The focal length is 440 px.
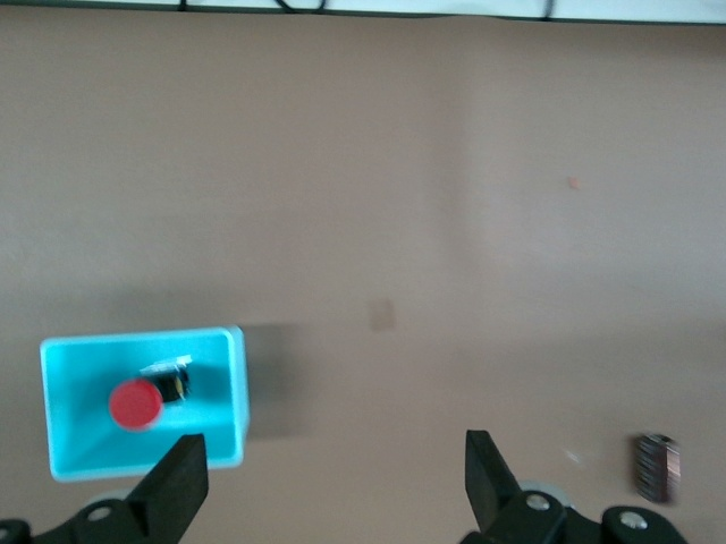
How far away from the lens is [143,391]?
0.331 metres

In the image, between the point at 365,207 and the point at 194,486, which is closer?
the point at 194,486

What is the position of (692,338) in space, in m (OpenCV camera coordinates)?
(0.336, 0.063, 0.449)

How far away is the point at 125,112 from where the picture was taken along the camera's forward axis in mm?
398

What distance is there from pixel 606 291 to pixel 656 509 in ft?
0.767

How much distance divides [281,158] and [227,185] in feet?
0.185

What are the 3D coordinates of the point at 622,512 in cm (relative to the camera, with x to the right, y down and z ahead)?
(5.8, 5.4, 9.9)

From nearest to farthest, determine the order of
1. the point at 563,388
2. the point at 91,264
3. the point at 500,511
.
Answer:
1. the point at 500,511
2. the point at 91,264
3. the point at 563,388

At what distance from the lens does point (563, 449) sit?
0.442 metres

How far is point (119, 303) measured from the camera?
40.3 centimetres

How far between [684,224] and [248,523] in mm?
525

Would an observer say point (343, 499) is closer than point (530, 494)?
No

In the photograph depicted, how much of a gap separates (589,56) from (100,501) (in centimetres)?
51.1

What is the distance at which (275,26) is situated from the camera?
0.406 meters

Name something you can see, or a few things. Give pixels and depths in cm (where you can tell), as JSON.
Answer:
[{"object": "red button", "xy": [136, 405], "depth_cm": 33.1}, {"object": "cyan box", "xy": [233, 385]}]

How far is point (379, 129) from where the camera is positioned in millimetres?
417

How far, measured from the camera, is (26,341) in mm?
398

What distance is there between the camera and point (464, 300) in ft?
1.407
